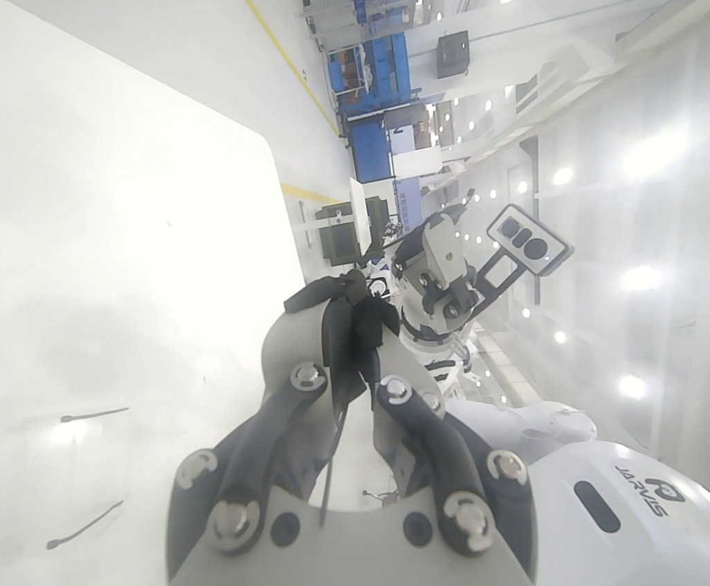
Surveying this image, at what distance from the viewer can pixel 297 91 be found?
3.573 meters

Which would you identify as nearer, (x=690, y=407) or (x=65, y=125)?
(x=65, y=125)

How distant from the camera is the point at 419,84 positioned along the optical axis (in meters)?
5.428

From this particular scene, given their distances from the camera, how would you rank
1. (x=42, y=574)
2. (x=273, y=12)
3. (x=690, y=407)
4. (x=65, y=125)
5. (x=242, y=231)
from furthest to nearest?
1. (x=690, y=407)
2. (x=273, y=12)
3. (x=242, y=231)
4. (x=65, y=125)
5. (x=42, y=574)

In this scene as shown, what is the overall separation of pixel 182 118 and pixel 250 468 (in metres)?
0.542

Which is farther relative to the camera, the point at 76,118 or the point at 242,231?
the point at 242,231

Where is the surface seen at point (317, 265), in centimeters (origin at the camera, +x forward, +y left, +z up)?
(303.0, 36.3, 25.3)

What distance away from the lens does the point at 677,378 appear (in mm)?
3791

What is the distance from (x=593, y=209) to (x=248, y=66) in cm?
506.9

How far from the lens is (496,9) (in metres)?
4.546

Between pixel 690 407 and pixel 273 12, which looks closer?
pixel 273 12

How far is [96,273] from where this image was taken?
29.7cm

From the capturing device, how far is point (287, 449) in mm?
78

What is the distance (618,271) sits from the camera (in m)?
4.442

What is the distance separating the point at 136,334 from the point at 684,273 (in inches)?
211.37

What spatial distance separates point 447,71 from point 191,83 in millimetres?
4831

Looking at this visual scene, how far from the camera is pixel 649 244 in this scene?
4.029m

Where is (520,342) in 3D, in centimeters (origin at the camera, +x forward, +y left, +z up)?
(637.9, -350.2, -107.8)

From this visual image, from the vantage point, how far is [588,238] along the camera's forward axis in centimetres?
487.2

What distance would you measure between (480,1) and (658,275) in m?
4.827

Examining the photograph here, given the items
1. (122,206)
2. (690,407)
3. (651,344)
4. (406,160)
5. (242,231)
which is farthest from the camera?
(406,160)

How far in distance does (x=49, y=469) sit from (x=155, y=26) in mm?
1918

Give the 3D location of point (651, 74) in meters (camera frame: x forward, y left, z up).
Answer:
(3.920, -3.677, 2.685)
